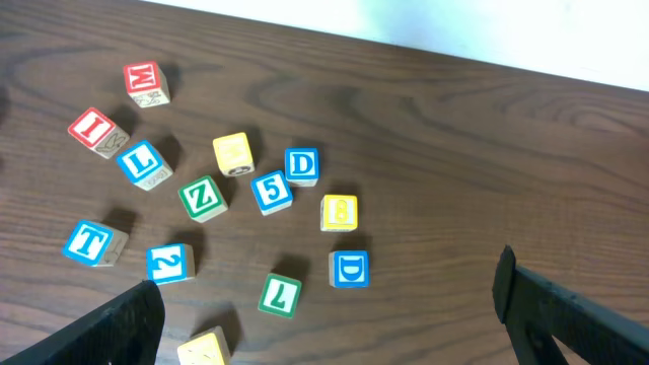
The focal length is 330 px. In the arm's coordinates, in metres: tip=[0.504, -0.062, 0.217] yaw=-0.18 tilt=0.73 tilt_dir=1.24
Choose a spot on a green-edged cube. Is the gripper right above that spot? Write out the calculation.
Green-edged cube: pixel (278, 302)
Going straight down, the gripper lands at: (292, 287)
Offset right in the image ≈ -0.011 m
Offset up in the image ≈ -0.012 m
Image right, in the arm's axes = (cos(yaw), sin(yaw)) = (cos(-0.18), sin(-0.18)) = (0.984, -0.179)
Image up, in the arm's axes = (-sin(yaw), cos(yaw)) = (0.179, 0.984)
Move = offset right · image right + offset up · image up = -0.011 · (0.984, -0.179) + (-0.012) · (0.179, 0.984) = (-0.013, -0.010) m
Goal = tip + move = (0.504, -0.062) + (-0.013, -0.010) = (0.491, -0.072) m
Distance to move = √((-0.013)² + (-0.010)²) = 0.016 m
Lined up (within 0.02 m)? 0.016 < 0.02, so yes
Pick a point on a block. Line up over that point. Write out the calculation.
Block: pixel (95, 131)
Going straight down, the gripper lands at: (292, 287)
Offset right in the image ≈ -0.178 m
Offset up in the image ≈ 0.129 m
Image right, in the arm's axes = (cos(yaw), sin(yaw)) = (cos(-0.18), sin(-0.18)) = (0.984, -0.179)
Image up, in the arm's axes = (-sin(yaw), cos(yaw)) = (0.179, 0.984)
Move = offset right · image right + offset up · image up = -0.178 · (0.984, -0.179) + 0.129 · (0.179, 0.984) = (-0.152, 0.159) m
Goal = tip + move = (0.504, -0.062) + (-0.152, 0.159) = (0.352, 0.097) m
Distance to move = √((-0.152)² + 0.159²) = 0.220 m
Lined up to begin with (within 0.02 m)? 0.220 ≥ 0.02, so no
